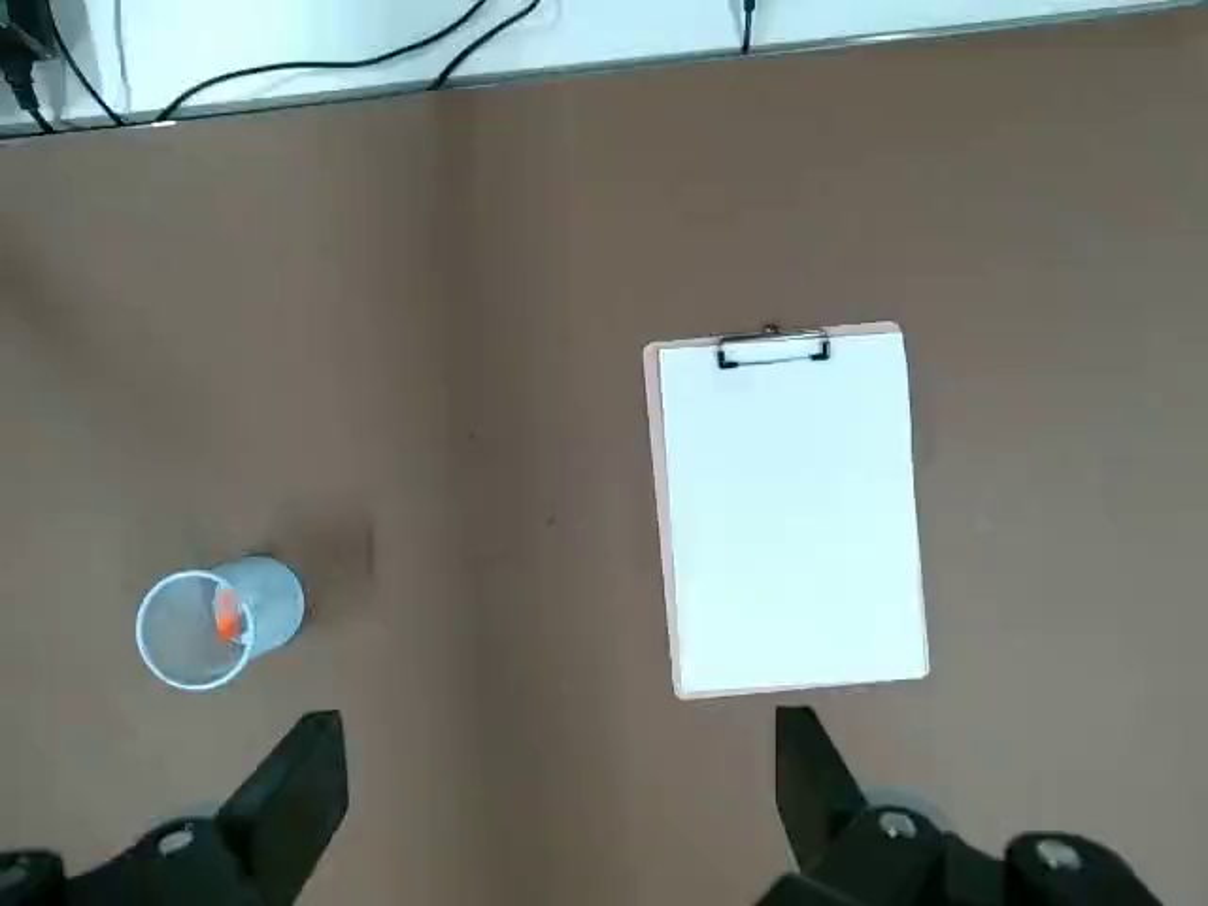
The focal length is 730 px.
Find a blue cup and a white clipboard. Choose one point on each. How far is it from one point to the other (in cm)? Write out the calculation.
Blue cup: at (282, 599), depth ≈ 60.2 cm
White clipboard: at (791, 531), depth ≈ 63.1 cm
Difference across the image ≈ 43.2 cm
Depth difference = 63.1 - 60.2 = 2.9 cm
Total distance = sqrt(difference across the image^2 + depth difference^2) = sqrt(43.2^2 + 2.9^2) = 43.3 cm
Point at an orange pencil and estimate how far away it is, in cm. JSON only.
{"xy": [225, 614], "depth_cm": 58.6}
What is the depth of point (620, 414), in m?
0.634
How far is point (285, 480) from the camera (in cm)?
63.8
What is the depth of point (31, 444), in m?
0.641
